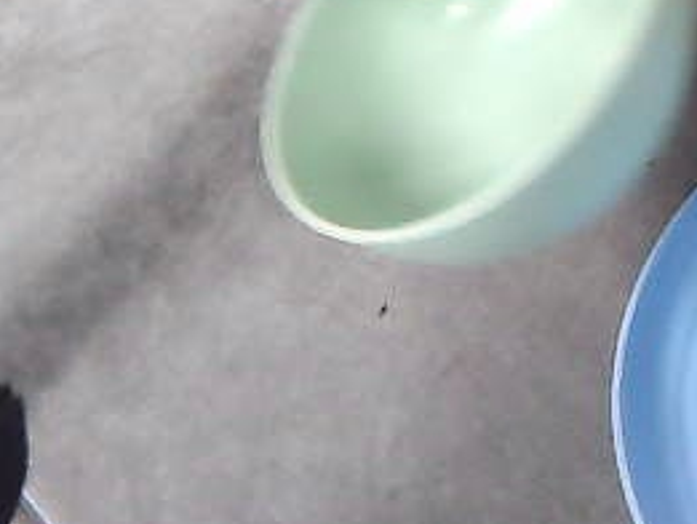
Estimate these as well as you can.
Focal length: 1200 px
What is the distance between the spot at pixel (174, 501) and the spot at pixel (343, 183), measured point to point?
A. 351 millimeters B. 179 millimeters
B
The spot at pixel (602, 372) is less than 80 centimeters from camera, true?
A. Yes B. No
A
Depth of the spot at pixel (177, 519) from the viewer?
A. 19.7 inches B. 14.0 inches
A
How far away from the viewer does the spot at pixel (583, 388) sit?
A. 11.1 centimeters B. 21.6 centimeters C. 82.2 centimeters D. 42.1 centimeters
D
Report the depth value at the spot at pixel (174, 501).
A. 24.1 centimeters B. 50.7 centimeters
B
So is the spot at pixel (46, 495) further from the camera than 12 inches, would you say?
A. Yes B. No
A
